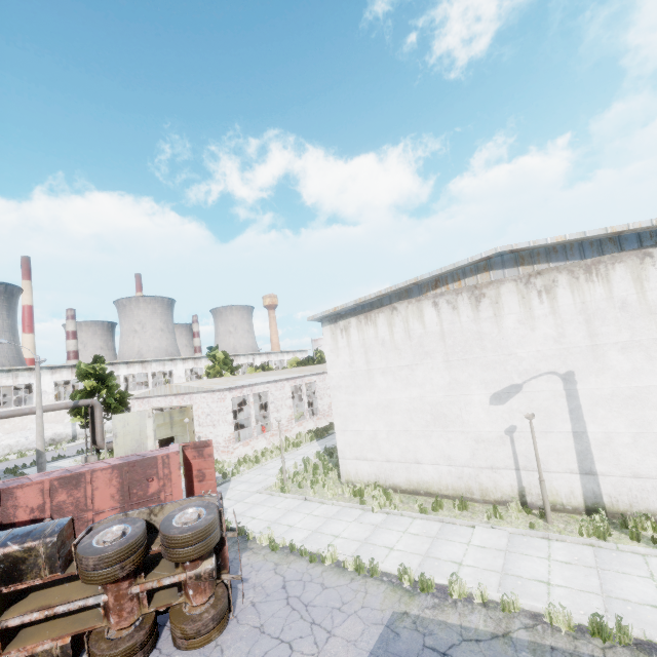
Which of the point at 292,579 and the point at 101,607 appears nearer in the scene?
the point at 101,607

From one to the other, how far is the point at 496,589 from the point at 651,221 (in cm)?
1060

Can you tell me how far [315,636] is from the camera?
711 cm

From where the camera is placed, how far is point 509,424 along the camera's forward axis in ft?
38.1

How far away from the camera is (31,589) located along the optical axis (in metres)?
7.50

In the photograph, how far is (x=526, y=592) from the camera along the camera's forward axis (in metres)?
7.57

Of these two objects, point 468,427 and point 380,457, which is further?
point 380,457

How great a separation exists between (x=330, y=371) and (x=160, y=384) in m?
75.7

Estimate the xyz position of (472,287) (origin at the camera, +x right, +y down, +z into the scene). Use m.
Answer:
(5.42, -1.52, 12.35)

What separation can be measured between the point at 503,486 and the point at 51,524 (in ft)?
43.4

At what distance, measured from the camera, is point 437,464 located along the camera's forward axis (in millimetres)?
12977

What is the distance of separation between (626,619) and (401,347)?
30.6ft

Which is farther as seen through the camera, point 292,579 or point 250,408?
point 250,408

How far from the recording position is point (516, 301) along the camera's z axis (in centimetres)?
1153

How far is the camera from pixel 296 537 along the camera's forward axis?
1128 cm

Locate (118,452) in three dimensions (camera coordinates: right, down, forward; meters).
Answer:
(-16.22, 9.56, 25.38)

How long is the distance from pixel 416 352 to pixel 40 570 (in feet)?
40.7

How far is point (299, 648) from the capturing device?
22.5ft

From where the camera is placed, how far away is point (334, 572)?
9211 mm

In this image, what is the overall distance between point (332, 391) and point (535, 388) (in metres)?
8.35

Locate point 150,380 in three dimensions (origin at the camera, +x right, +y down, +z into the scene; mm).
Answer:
(-28007, 8152, 51656)

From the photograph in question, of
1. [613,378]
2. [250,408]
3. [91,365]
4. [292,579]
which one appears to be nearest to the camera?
[292,579]

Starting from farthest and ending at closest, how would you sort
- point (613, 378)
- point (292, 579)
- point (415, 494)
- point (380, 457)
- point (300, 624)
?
1. point (380, 457)
2. point (415, 494)
3. point (613, 378)
4. point (292, 579)
5. point (300, 624)
